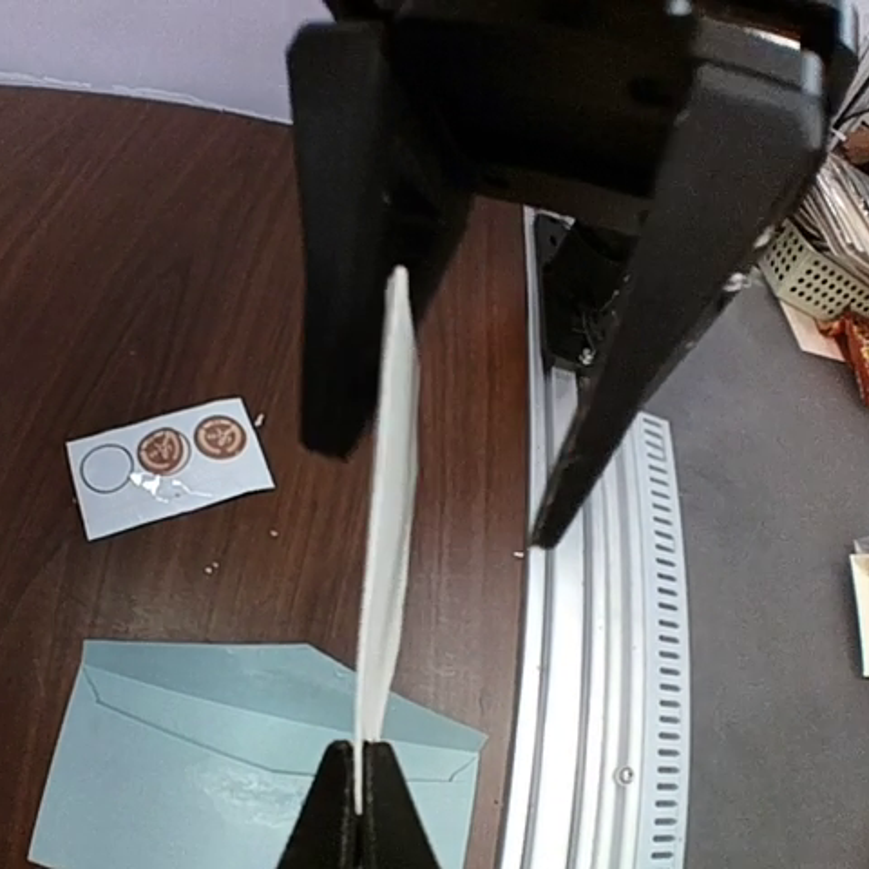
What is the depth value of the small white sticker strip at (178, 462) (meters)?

0.352

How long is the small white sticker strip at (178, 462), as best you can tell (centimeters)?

11.6

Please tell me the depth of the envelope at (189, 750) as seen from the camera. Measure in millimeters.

276

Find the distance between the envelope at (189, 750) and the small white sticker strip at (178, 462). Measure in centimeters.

16.5

